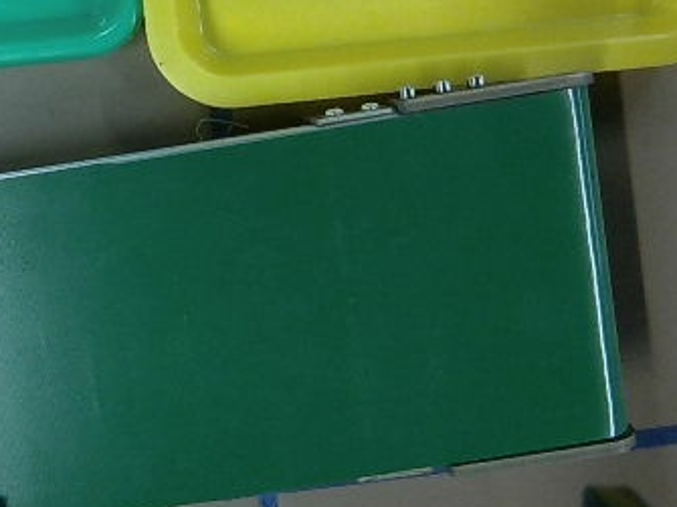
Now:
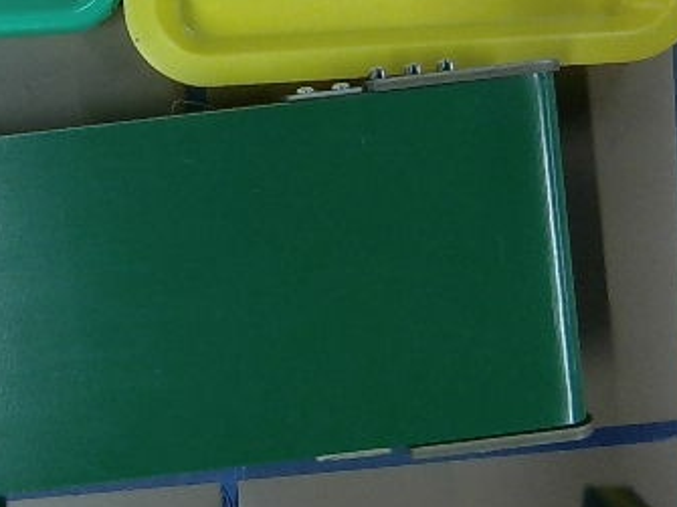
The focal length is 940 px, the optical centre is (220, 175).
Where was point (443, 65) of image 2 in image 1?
[474, 82]
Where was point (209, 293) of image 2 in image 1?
[243, 322]
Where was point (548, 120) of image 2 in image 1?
[583, 134]
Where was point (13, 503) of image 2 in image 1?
out of view
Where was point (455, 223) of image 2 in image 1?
[490, 242]
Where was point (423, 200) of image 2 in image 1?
[457, 221]
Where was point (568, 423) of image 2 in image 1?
[610, 436]
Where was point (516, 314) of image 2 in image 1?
[554, 331]
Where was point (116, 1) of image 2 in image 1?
[137, 23]
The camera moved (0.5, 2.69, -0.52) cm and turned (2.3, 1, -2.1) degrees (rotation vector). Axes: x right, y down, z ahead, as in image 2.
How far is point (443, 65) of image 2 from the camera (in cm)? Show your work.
Same point in image 1: (474, 82)
Lens distortion: small
Corrected for the turn = (474, 82) rotated by (-2.3, -1, 2.1) degrees = (458, 129)
Parallax in y = 129 - 65 = 64 px
Pixels from centre = 129 - 175 = -46 px
Depth = (focal length × move down - pixels from centre × move ahead) / parallax = (940 × 2.69 - (-46) × (-0.52)) / 64 = (2528.6 - 23.92) / 64 = 2504.68 / 64 = 39.1 cm
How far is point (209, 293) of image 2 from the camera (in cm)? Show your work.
Same point in image 1: (243, 322)
Lens distortion: small
Corrected for the turn = (243, 322) rotated by (-2.3, -1, 2.1) degrees = (221, 361)
Parallax in y = 361 - 293 = 68 px
Pixels from centre = 361 - 175 = 186 px
Depth = (focal length × move down - pixels from centre × move ahead) / parallax = (940 × 2.69 - 186 × (-0.52)) / 68 = (2528.6 - (-96.72)) / 68 = 2625.32 / 68 = 38.6 cm
